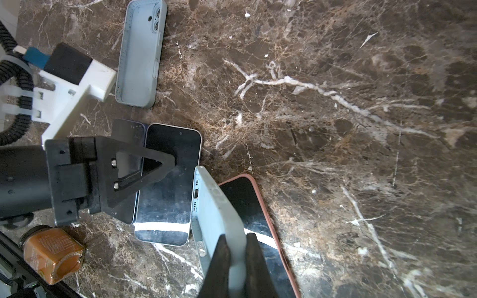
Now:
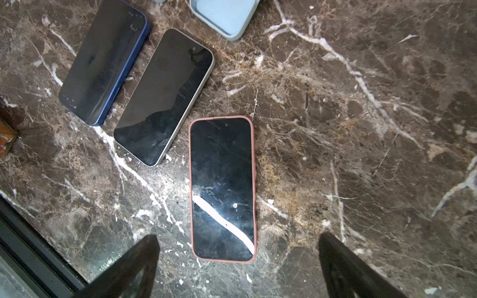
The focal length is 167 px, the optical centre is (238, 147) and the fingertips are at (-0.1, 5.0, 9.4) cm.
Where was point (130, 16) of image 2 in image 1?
[133, 128]
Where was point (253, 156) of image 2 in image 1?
[263, 206]
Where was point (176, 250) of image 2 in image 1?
out of view
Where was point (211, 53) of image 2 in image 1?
[197, 131]
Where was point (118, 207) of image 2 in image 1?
[169, 287]
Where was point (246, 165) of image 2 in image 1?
[260, 217]
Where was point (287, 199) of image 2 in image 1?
[312, 237]
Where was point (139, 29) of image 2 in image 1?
[141, 135]
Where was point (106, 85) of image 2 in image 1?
[130, 186]
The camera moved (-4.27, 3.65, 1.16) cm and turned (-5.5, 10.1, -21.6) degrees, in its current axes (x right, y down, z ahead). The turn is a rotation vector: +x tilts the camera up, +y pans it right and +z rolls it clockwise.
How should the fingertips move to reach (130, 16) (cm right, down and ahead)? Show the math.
In image 1: (133, 128)
Lens distortion: small, but non-square pixels can throw off triangulation
Depth ~ 20.4 cm
Right of the camera ~ -13.2 cm
Down from the camera ~ -15.1 cm
Offset = (right, down, depth) - fingertips = (-13.2, -15.1, 20.4) - (-0.1, 5.0, 9.4) = (-13.1, -20.1, 11.0) cm
Would closing now pinch that exact spot? no
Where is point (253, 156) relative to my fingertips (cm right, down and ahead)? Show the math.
In image 1: (263, 206)
Lens distortion: small
With the camera's turn undone = (263, 206) rotated by (5.5, -10.1, 21.6) degrees = (214, 188)
Parallax in x = 214 - 253 = -39 px
Pixels from centre = 214 - 238 = -24 px
Depth = (focal length * move right - pixels from centre * move ahead) / parallax = (167 * (-4.27) - (-24) * 1.16) / (-39) = (-713.09 - (-27.84)) / (-39) = -685.25 / (-39) = 17.6 cm
Right of the camera = (x - centre x) * depth / focal length = (253 - 238) * 17.6 / 167 = 1.6 cm
Down from the camera = (y - centre y) * depth / focal length = (156 - 147) * 17.6 / 167 = 0.9 cm
Offset = (right, down, depth) - fingertips = (1.6, 0.9, 17.6) - (-0.1, 5.0, 9.4) = (1.7, -4.1, 8.2) cm
Would closing now pinch that exact spot? no
